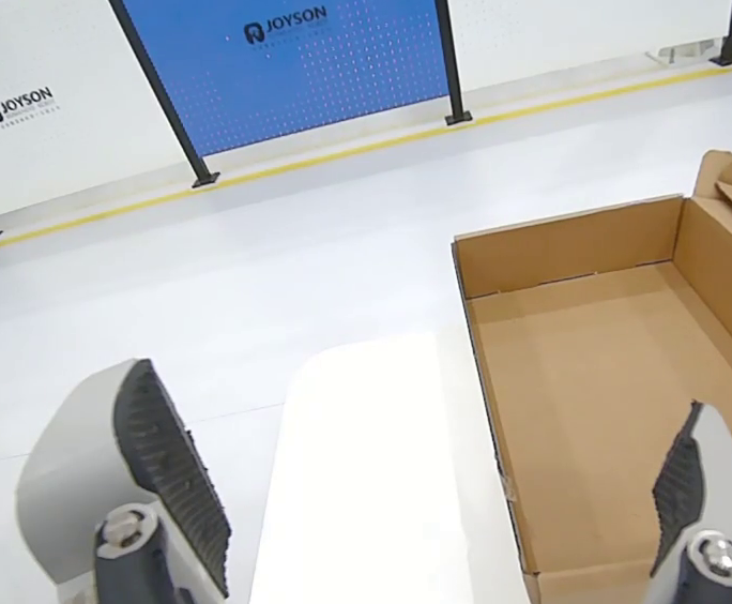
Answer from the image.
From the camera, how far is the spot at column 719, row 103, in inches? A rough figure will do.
approx. 89 in
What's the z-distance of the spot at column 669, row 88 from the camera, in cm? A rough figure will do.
approx. 251 cm
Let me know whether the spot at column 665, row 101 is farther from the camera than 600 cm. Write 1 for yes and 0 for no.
0
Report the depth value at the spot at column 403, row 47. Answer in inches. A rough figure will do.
approx. 108 in
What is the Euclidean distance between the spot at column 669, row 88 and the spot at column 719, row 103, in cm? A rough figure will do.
approx. 30 cm
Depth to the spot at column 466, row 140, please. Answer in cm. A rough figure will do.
approx. 258 cm
